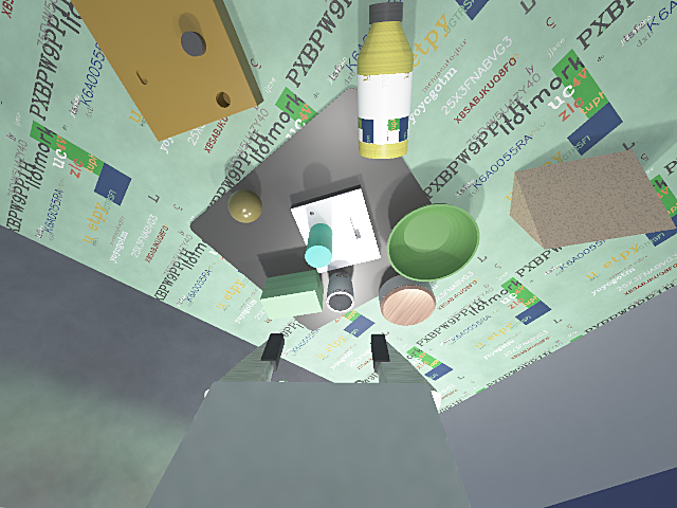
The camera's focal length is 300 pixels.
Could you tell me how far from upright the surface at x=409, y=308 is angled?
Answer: Roughly 90 deg
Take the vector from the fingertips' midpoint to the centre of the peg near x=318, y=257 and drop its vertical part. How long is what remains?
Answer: Roughly 6 cm
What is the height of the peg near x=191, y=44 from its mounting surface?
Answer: Roughly 1 cm
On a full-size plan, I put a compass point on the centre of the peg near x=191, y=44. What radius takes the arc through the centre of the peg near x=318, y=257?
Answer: Roughly 24 cm
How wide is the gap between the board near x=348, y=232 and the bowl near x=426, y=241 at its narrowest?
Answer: Roughly 2 cm
